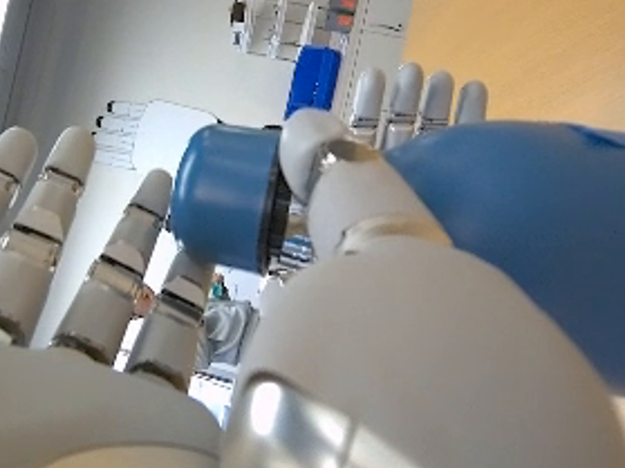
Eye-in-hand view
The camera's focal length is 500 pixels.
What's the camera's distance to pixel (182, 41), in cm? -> The depth is 344.3 cm.
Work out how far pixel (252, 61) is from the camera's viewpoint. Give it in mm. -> About 3514 mm.
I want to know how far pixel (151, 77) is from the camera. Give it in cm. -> The camera is 341.8 cm from pixel (151, 77).
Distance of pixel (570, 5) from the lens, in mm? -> Close to 526 mm.
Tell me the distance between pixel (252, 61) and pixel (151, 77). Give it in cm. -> About 72.1 cm, straight-line.
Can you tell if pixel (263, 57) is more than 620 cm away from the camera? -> No
